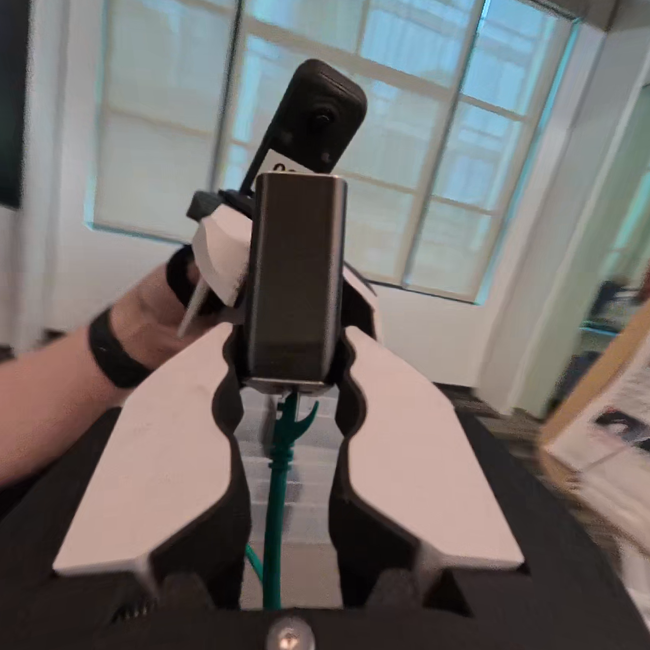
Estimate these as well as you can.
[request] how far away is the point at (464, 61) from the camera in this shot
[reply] 3062 mm
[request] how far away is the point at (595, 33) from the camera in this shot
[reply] 3187 mm
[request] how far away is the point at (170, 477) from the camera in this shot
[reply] 73 mm
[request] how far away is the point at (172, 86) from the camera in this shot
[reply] 2573 mm
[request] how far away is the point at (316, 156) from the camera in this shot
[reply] 255 mm
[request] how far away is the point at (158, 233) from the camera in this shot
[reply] 2720 mm
